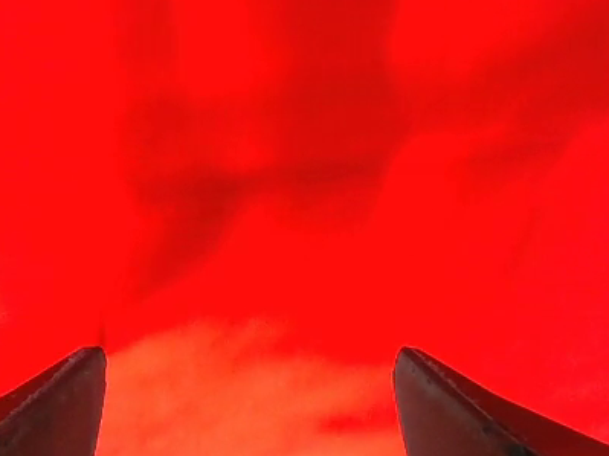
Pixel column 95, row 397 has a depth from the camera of 13.5 cm.
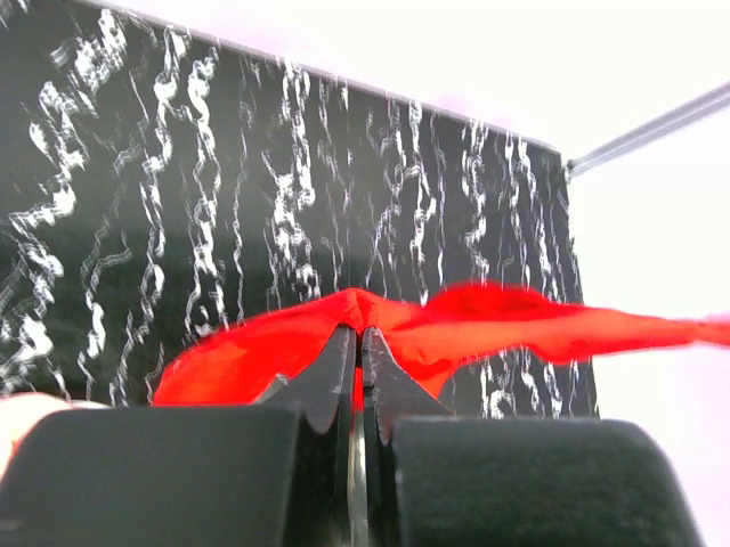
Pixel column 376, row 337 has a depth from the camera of 12.7 cm.
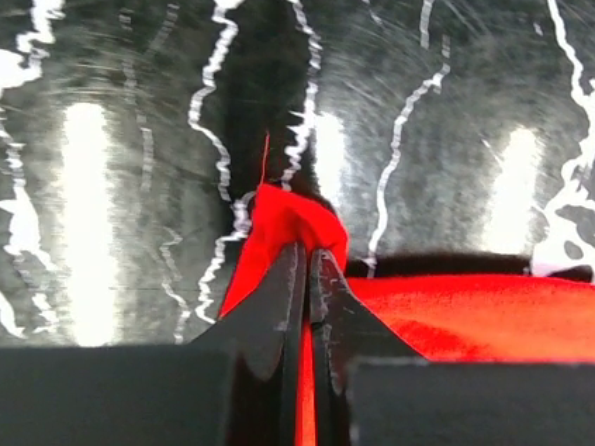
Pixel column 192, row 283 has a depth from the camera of 15.6 cm.
